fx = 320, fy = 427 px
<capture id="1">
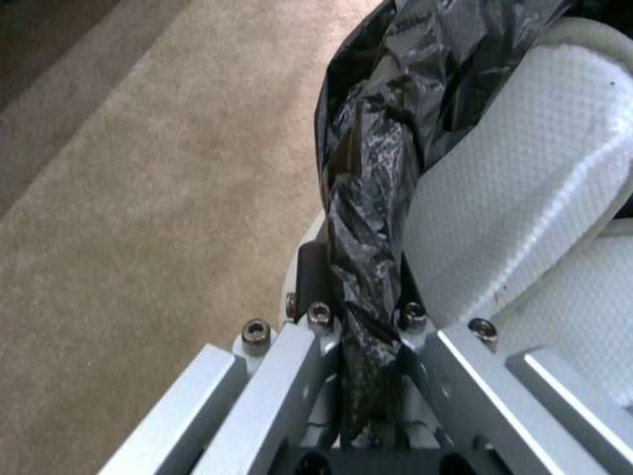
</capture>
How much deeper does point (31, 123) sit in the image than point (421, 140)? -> 16.8 in
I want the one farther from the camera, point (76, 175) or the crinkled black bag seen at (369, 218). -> point (76, 175)
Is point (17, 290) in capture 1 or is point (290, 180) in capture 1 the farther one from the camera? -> point (290, 180) in capture 1
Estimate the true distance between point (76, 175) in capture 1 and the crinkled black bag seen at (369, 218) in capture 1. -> 22.5 in
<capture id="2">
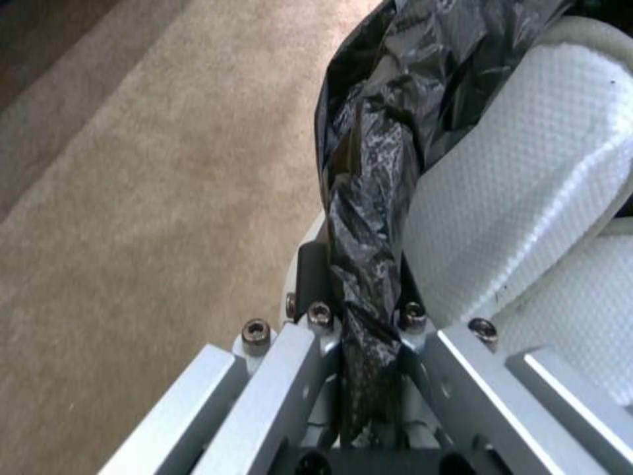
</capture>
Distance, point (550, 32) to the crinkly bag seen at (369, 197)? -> 3.7 in
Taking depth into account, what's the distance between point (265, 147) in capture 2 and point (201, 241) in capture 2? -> 7.2 in
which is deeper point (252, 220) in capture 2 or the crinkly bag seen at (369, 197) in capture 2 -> point (252, 220) in capture 2
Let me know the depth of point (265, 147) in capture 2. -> 23.3 in
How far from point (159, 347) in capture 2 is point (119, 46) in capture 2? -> 19.3 in
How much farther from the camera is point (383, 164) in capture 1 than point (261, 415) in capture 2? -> 1.3 in
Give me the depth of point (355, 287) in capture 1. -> 3.7 in
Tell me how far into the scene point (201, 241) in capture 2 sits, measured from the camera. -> 19.2 in
